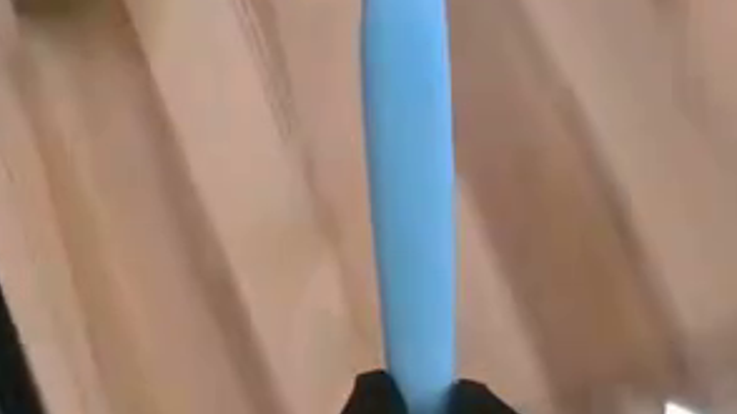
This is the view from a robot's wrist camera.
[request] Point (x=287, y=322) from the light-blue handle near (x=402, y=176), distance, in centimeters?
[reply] About 20.1 centimeters, straight-line.
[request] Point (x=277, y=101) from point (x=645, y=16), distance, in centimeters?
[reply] About 12.5 centimeters, straight-line.
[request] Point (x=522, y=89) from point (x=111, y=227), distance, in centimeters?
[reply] About 15.9 centimeters, straight-line.
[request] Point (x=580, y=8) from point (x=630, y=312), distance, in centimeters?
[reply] About 9.7 centimeters, straight-line.
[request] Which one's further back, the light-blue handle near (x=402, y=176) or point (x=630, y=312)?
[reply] The farther one is point (x=630, y=312).
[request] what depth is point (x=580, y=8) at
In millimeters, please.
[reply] Around 261 millimeters.
